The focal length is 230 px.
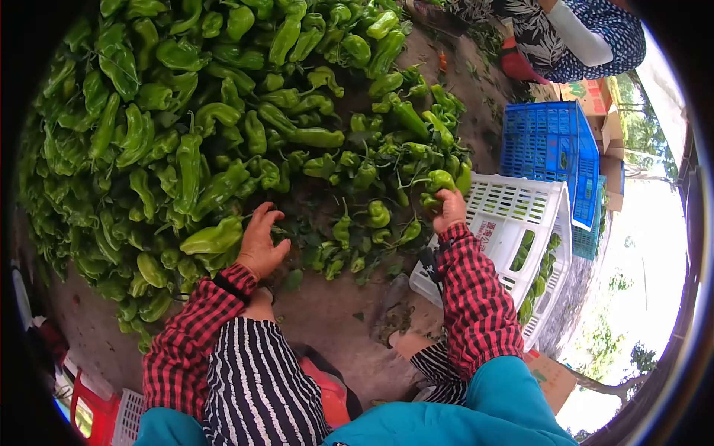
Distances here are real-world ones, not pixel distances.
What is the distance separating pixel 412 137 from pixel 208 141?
44.7 cm

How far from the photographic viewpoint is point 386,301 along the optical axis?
0.590 m

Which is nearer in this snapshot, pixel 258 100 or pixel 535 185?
pixel 258 100

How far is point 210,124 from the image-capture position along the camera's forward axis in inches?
12.06

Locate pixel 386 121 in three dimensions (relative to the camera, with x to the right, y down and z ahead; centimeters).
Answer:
(7.4, -25.6, 52.4)

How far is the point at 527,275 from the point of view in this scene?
0.351 m

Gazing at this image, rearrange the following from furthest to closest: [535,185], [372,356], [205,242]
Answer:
[372,356]
[535,185]
[205,242]

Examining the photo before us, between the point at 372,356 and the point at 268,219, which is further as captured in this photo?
the point at 372,356

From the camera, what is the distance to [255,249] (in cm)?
32.6

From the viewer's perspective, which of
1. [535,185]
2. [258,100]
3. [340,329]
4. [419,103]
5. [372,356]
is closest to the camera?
[258,100]

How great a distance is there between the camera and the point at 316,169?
0.470 meters

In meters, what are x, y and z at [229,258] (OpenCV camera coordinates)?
(-0.249, 0.067, 0.396)

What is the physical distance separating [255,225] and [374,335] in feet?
1.537

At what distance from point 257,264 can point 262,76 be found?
1.183ft

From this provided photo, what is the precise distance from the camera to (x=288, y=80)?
1.272ft

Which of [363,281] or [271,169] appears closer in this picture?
[271,169]

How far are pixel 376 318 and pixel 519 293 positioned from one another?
0.396m

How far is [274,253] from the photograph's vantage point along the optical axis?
33.9cm

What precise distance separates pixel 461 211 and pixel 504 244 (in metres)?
0.160

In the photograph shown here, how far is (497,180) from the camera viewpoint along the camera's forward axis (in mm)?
535

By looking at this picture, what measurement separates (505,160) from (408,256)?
0.528 metres

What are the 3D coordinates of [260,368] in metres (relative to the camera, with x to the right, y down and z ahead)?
(-0.091, 0.136, 0.171)

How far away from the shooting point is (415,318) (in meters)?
0.722
